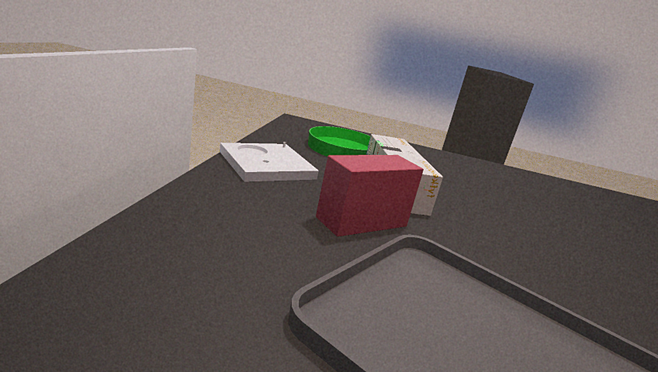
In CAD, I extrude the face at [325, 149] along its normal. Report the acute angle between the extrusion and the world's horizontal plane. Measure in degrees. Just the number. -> 5
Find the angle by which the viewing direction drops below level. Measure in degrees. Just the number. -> 22
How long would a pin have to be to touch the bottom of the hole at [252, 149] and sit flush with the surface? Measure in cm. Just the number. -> 0.6
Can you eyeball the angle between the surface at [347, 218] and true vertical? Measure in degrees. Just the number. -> 0
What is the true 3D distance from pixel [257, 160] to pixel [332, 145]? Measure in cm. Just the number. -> 17.4
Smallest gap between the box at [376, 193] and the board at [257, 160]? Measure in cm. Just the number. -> 11.4
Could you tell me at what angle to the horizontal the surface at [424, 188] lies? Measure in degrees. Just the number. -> 90
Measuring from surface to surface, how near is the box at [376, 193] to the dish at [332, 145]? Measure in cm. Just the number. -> 19.5
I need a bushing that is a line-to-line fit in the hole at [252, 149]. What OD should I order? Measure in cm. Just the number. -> 5.0
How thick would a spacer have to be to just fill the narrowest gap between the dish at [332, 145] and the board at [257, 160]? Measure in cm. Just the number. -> 6.6
